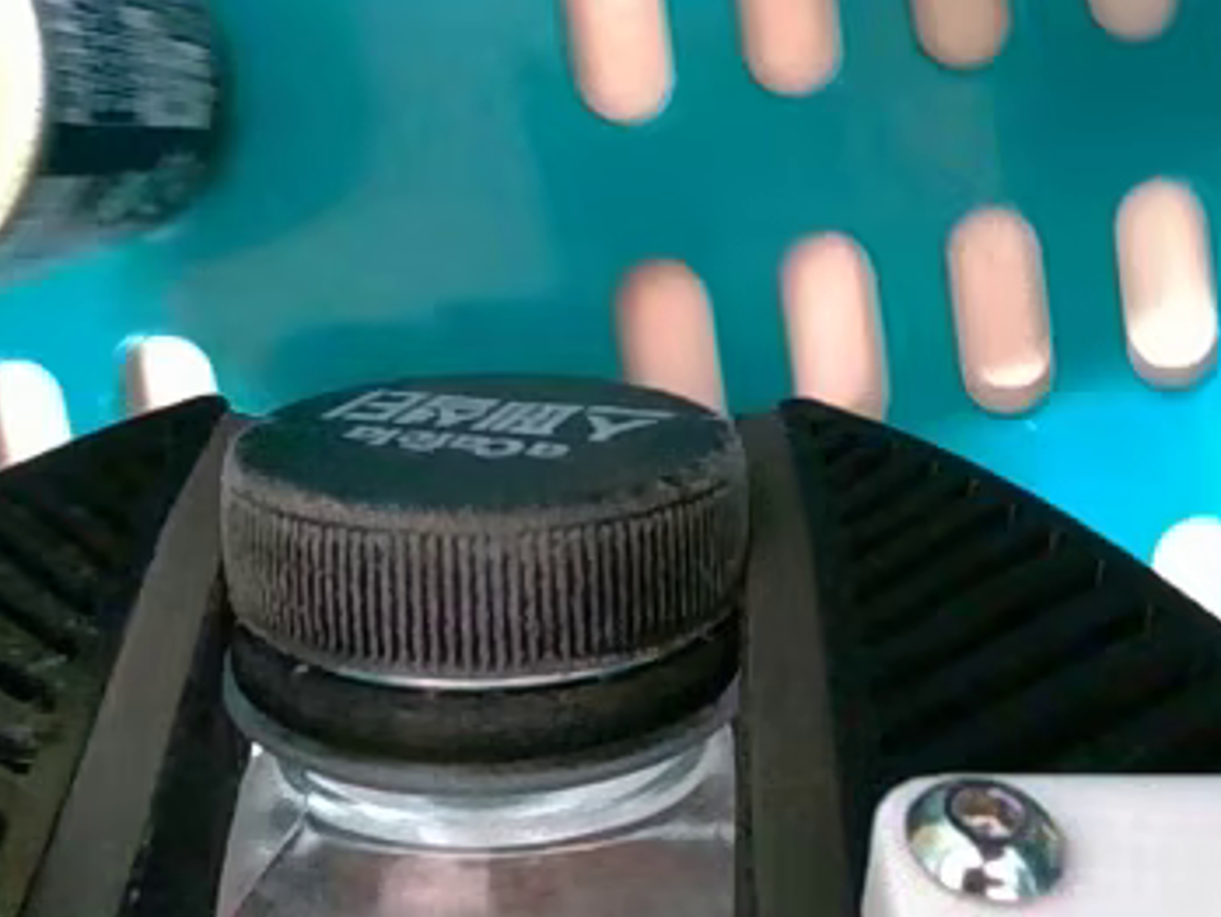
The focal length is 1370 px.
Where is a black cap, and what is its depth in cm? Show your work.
Pixel: (467, 561)
Endpoints: (225, 570), (739, 570)
Apparent span = 739 - 225 = 514 px
True span ≈ 3.7 cm
Depth = focal length · true span / apparent span = 1370 · 3.7 / 514 = 9.9 cm
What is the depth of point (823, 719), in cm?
8.4
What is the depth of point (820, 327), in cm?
14.9
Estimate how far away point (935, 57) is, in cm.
14.4
